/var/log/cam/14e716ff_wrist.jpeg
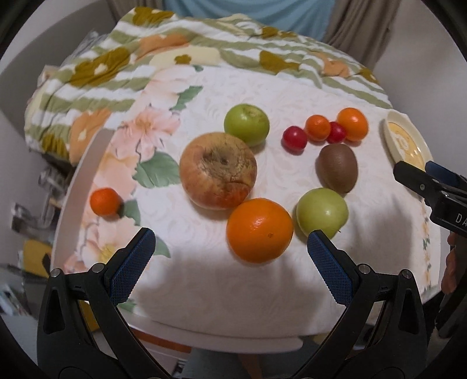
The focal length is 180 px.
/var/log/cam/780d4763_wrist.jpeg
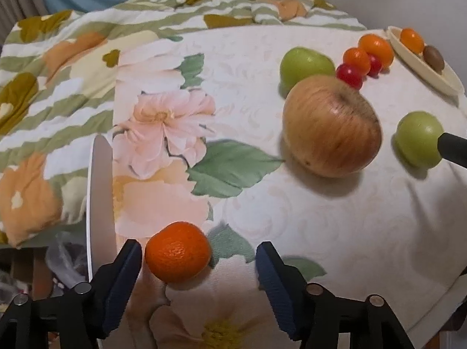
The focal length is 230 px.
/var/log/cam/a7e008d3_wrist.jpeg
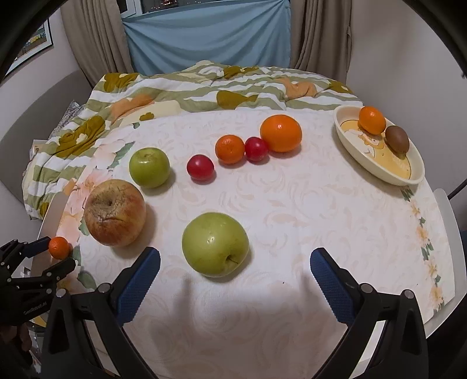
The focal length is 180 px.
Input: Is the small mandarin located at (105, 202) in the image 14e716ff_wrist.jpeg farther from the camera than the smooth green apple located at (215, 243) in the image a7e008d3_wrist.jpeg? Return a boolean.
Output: True
